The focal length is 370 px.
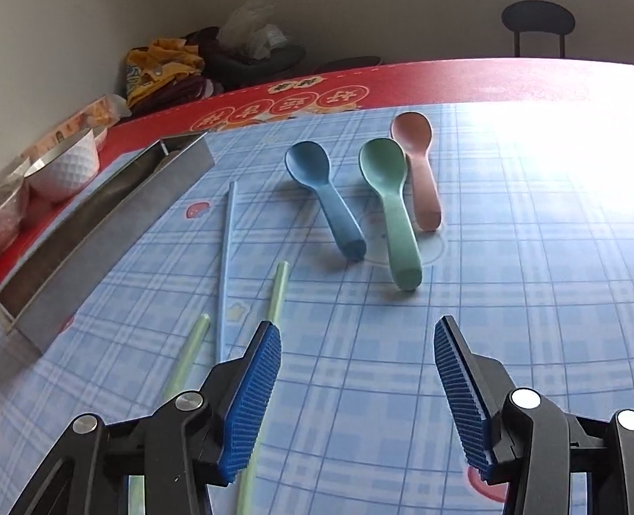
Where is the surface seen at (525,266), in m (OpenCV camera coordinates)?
(0.114, 0.006, 0.179)

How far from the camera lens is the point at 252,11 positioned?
3.143 ft

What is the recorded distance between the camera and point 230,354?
0.633 ft

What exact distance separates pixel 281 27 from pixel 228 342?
1299 millimetres

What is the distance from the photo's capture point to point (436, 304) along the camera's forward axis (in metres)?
0.180

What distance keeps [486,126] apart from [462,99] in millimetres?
81

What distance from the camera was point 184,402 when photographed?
0.256 ft

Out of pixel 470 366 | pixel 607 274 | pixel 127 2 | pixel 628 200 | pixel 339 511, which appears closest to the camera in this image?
pixel 470 366

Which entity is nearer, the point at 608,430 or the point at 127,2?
the point at 608,430

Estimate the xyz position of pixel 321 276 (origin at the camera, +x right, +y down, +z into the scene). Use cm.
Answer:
(0.3, 1.1, 21.8)

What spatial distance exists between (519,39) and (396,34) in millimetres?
422

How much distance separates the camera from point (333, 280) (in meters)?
0.213

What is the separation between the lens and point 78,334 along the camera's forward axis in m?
0.240

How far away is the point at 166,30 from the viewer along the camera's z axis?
109.2 centimetres

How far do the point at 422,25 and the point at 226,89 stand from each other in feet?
2.229

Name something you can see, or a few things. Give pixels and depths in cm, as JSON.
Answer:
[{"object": "steel tray", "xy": [105, 228], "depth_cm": 27.8}, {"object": "worktop", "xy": [599, 264], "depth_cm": 16.2}]

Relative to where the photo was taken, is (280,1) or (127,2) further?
(280,1)

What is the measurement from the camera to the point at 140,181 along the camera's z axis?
39.3 centimetres
